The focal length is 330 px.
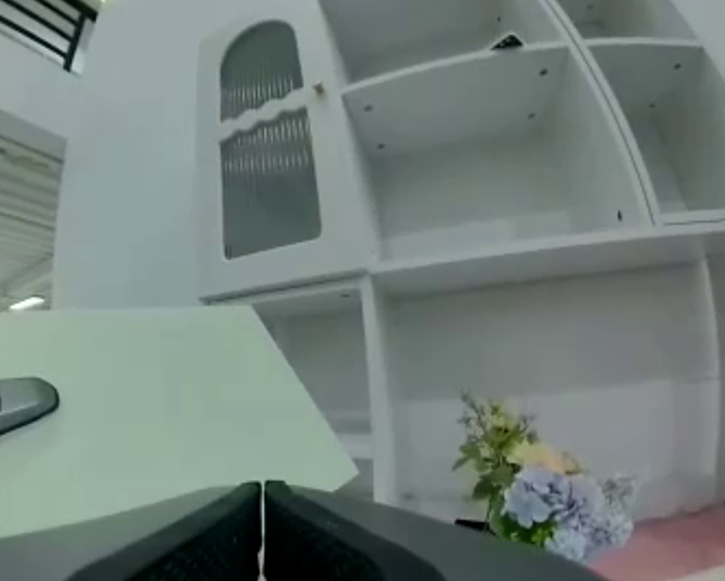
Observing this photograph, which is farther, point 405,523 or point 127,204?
point 127,204

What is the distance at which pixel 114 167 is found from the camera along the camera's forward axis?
0.982 metres

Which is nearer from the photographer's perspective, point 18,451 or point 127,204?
point 18,451

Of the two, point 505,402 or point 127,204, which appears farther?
point 127,204

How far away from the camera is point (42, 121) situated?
0.990 m

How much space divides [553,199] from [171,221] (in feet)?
3.153

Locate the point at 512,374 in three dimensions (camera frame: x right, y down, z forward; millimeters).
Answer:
(287, 152, 619)

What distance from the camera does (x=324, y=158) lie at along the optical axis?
495 millimetres

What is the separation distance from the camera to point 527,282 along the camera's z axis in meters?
0.639

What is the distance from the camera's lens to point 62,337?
18.4 cm

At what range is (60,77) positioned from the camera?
3.532 ft

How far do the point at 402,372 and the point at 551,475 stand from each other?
0.366m

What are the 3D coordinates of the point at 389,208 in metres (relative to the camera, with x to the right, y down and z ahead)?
(0.062, -0.175, 0.721)

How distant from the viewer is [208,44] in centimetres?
60.8

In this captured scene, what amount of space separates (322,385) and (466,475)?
34.1 cm

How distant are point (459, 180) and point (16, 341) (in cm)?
75.7

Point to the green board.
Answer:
[127, 413]

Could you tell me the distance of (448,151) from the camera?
0.710 meters

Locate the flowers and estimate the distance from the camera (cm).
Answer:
(542, 488), 30.8 cm
